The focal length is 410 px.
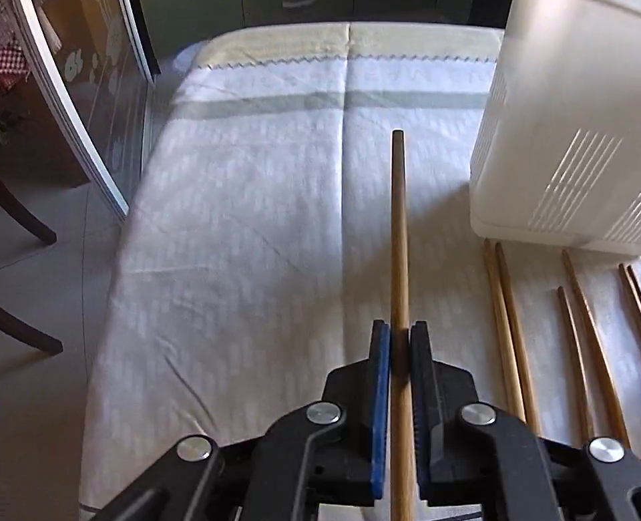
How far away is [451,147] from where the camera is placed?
270 mm

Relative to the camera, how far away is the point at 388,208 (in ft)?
0.808

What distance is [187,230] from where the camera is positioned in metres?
0.249

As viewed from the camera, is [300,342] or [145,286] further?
[145,286]

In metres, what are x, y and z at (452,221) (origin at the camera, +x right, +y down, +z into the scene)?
(0.079, -0.023, 0.239)

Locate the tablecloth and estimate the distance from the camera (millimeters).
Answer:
(241, 224), 248 millimeters

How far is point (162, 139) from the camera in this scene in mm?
293

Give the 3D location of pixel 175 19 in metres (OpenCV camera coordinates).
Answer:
(-0.625, -0.928, 1.370)

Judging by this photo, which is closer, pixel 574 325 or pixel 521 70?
pixel 521 70

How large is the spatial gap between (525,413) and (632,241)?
127 millimetres

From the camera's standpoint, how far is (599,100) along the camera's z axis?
126mm

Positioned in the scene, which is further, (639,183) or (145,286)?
(145,286)

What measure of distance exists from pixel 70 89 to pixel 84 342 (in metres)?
0.645

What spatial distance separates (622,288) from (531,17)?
0.588 feet

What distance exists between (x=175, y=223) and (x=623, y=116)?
0.829ft

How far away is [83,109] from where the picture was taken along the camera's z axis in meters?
0.772

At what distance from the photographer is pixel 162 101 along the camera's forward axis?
144.7cm

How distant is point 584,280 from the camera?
210mm
